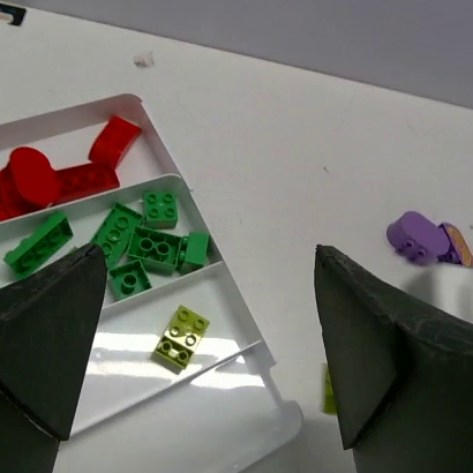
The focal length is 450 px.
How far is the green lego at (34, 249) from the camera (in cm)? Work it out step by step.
True size ≈ 6.3 cm
Edges: (12, 269), (68, 221)
Size in the image = √((68 - 12)² + (269 - 221)²) = 74 px
Depth = focal length · true size / size in the image = 450 · 6.3 / 74 = 38.3 cm
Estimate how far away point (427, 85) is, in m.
0.665
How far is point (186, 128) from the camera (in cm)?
53.8
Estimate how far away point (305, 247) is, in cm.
50.1
